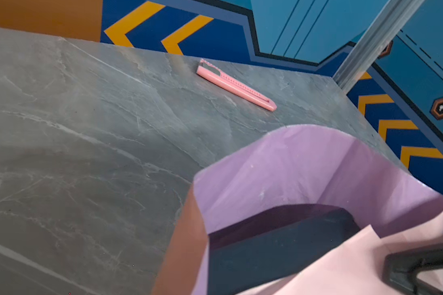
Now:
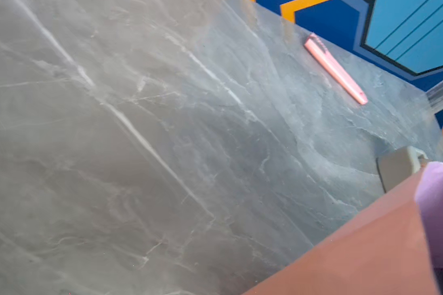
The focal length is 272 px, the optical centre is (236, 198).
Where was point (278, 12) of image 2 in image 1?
[160, 49]
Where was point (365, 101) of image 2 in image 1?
[274, 106]
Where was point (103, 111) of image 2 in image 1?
out of view
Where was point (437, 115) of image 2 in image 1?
[349, 95]
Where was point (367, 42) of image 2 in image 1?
[261, 50]
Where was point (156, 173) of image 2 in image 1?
[36, 286]
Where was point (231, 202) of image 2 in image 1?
[145, 278]
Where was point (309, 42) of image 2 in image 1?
[200, 69]
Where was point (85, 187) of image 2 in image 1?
out of view
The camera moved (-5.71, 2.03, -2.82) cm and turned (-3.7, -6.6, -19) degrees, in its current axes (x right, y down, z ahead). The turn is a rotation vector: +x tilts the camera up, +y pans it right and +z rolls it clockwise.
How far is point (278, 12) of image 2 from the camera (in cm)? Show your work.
Same point in image 1: (160, 49)
Lens distortion: small, but non-square pixels can throw off triangulation
Depth ~ 45.2 cm
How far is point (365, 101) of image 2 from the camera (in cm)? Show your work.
Same point in image 1: (274, 106)
Lens distortion: small, but non-square pixels can throw off triangulation
Depth ~ 46.6 cm
